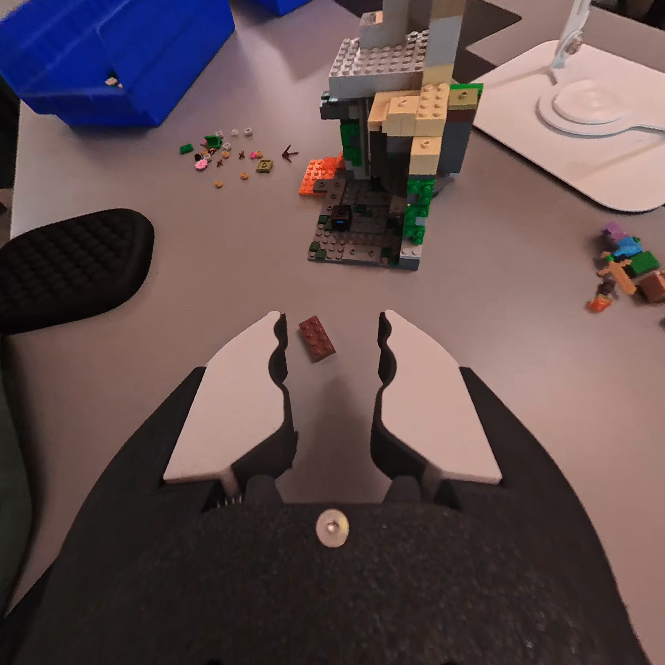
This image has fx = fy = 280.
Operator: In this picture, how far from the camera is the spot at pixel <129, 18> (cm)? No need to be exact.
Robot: around 32 cm
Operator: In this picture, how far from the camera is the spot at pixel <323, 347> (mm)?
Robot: around 207 mm
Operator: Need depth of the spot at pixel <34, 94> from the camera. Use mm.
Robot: around 381 mm
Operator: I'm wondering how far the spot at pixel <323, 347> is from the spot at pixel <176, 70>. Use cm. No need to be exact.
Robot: around 47 cm
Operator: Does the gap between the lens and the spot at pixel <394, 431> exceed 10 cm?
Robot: nope
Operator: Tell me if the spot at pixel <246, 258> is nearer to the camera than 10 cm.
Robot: nope
